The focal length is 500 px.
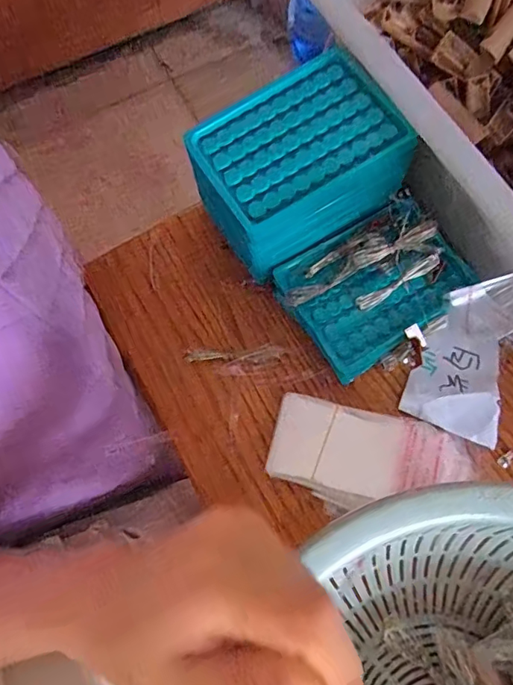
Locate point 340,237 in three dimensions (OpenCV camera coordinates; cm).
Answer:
(6.4, -8.0, 37.9)

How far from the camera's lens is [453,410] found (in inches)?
14.20

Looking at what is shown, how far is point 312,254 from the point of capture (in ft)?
1.236

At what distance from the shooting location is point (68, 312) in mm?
289

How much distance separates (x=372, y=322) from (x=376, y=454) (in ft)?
0.313

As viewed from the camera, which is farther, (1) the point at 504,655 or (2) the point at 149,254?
(2) the point at 149,254

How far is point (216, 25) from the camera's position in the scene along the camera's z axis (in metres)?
1.130

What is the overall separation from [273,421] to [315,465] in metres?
0.044

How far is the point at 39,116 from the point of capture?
3.477 feet

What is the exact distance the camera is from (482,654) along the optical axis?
293mm

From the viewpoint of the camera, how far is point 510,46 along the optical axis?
1.047ft

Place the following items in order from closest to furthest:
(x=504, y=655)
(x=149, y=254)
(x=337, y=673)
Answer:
(x=337, y=673), (x=504, y=655), (x=149, y=254)

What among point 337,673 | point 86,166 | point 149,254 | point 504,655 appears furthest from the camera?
point 86,166

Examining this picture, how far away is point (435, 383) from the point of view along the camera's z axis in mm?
368

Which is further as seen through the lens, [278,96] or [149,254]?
[149,254]

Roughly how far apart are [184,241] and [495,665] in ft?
1.181

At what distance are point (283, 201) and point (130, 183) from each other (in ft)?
2.795

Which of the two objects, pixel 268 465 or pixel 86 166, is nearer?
pixel 268 465

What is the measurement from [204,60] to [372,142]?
97.0cm

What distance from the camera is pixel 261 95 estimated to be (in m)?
0.346

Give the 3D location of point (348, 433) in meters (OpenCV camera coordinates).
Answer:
(0.066, 0.066, 0.356)

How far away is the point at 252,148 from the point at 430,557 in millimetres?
286

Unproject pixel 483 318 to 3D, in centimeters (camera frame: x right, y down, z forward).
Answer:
(17.5, -1.8, 38.3)
